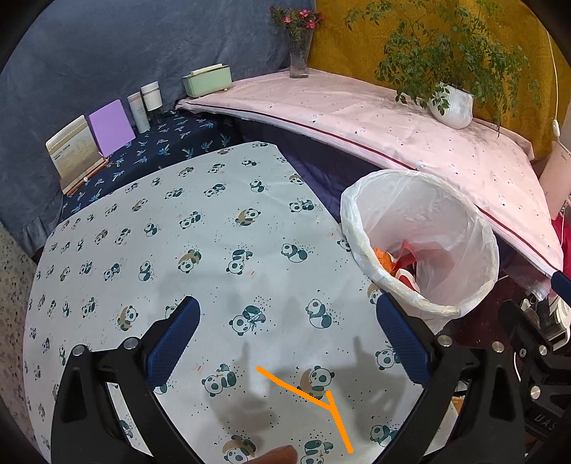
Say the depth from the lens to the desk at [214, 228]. 29.6 centimeters
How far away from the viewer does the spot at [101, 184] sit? 49.0 centimeters
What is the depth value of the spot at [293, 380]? 16.8 centimeters
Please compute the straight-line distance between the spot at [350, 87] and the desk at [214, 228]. 84.1 centimeters
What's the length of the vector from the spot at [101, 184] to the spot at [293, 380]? 72.0 centimeters
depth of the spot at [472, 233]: 27.1 centimeters
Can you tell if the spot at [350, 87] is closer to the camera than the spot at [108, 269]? no
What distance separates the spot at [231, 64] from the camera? 83.6 centimeters
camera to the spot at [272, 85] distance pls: 77.9 centimeters
